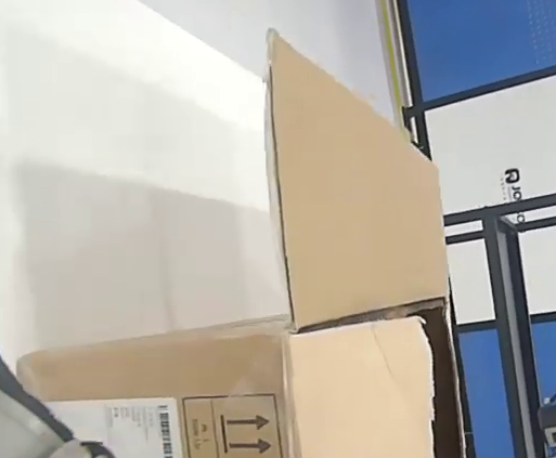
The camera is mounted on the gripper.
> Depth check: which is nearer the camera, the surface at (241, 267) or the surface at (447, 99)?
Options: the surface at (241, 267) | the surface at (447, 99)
the surface at (241, 267)
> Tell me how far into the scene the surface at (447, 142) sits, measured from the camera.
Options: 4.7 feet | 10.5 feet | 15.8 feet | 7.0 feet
10.5 feet
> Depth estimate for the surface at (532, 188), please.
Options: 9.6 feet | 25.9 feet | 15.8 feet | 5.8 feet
9.6 feet
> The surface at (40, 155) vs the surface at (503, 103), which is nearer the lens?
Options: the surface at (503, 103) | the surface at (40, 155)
the surface at (40, 155)
